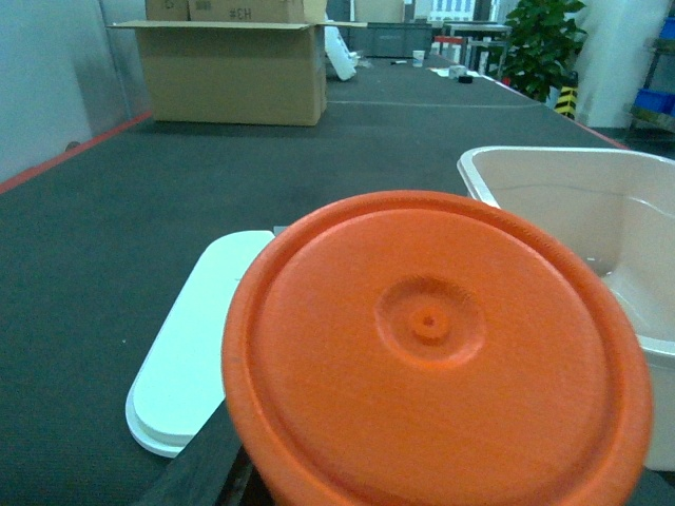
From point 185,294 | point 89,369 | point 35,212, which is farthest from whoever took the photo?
point 35,212

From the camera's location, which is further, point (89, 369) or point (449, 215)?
point (89, 369)

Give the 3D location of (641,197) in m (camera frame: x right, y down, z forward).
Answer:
(0.322, -0.071, 0.461)

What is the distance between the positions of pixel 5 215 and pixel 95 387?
1.522ft

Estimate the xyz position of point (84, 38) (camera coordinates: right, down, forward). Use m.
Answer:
(-0.647, -0.557, 1.048)

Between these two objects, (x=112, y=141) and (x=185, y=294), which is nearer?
(x=185, y=294)

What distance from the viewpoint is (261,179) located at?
81.0 centimetres

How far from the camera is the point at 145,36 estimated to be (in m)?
1.07

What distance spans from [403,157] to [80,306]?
2.284 ft

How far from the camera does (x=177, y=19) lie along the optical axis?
1.10 m

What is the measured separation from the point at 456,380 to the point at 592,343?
0.02 meters

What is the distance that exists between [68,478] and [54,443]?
0.04 meters

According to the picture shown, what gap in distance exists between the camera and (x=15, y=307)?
457 millimetres

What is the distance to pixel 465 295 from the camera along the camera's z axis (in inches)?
2.63

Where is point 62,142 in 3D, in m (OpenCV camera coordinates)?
(-0.655, -0.277, 0.977)

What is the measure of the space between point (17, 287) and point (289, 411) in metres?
0.57

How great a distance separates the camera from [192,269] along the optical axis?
0.53 m

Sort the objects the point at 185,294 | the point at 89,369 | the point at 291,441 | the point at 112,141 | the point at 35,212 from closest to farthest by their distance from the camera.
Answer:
the point at 291,441 → the point at 89,369 → the point at 185,294 → the point at 35,212 → the point at 112,141

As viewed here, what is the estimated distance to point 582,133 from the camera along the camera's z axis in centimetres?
116.2

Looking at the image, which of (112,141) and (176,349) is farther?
(112,141)

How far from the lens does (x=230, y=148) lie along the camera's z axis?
3.217ft

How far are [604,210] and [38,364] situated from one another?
0.61 meters

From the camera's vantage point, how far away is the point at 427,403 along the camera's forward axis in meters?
0.06
